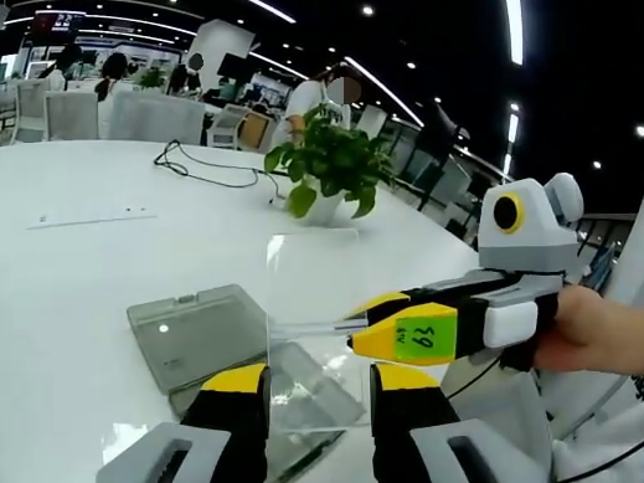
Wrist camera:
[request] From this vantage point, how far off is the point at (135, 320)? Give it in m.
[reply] Its depth is about 0.218 m.
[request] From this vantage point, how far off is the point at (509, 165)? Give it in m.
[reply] About 4.508 m.
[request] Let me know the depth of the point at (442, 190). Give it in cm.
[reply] About 534.0 cm from the camera.
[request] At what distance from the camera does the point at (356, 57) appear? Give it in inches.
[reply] Estimated at 167.3 in.
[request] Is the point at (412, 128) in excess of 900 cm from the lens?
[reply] no
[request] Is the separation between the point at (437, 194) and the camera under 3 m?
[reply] no
